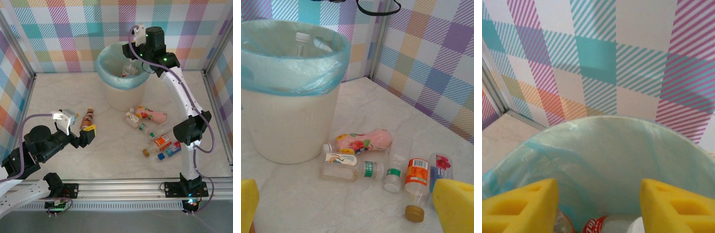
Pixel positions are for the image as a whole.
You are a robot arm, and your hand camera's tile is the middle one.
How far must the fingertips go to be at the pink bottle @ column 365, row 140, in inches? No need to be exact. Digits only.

18

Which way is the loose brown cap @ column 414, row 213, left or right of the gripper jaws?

right

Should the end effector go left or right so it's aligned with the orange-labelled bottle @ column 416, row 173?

right

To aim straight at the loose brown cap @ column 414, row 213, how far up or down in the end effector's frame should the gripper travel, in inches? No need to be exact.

12 down

